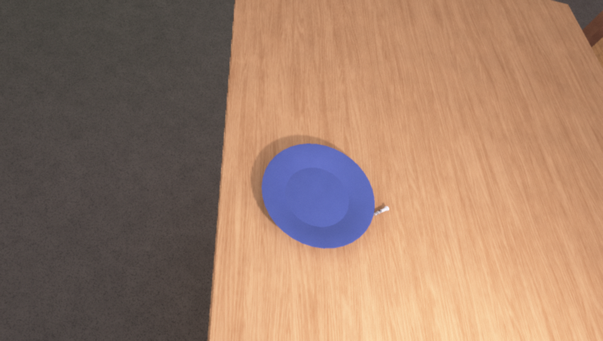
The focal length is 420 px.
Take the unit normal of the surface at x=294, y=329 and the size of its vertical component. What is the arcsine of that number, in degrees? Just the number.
90
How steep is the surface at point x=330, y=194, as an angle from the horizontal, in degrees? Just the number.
0
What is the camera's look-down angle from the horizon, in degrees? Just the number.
55
